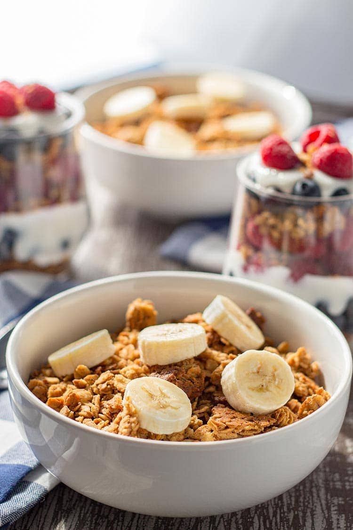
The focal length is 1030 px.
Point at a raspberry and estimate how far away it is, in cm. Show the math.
Location: (277, 153)
Edges: (262, 141), (294, 166)
Apparent span = sqrt((294 - 262)^2 + (166 - 141)^2) = 41 px
Actual span ≈ 2.1 cm
Distance from the camera = focal length * actual span / apparent span = 1030 * 2.1 / 41 = 52.8 cm
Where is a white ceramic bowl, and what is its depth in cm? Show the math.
Location: (175, 173)
Edges: (86, 176), (310, 114)
Apparent span = sqrt((310 - 86)^2 + (176 - 114)^2) = 232 px
Actual span ≈ 14.7 cm
Distance from the camera = focal length * actual span / apparent span = 1030 * 14.7 / 232 = 65.3 cm
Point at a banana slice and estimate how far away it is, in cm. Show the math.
Location: (257, 382)
Edges: (220, 384), (293, 380)
Apparent span = sqrt((293 - 220)^2 + (384 - 380)^2) = 73 px
Actual span ≈ 3.0 cm
Distance from the camera = focal length * actual span / apparent span = 1030 * 3.0 / 73 = 42.3 cm
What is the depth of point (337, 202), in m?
0.50
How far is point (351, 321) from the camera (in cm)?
52.4
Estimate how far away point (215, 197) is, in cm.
64.8
